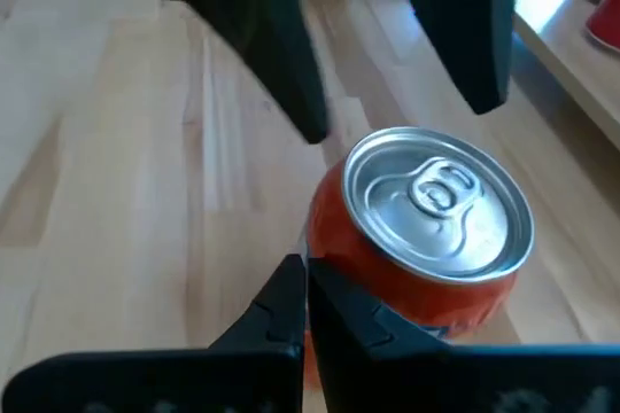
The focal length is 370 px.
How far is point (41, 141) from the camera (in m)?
0.260
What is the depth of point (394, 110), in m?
0.318
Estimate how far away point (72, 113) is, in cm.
27.9
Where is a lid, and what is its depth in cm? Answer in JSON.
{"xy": [435, 201], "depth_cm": 10.5}
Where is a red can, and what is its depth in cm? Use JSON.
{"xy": [613, 18], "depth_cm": 31.4}
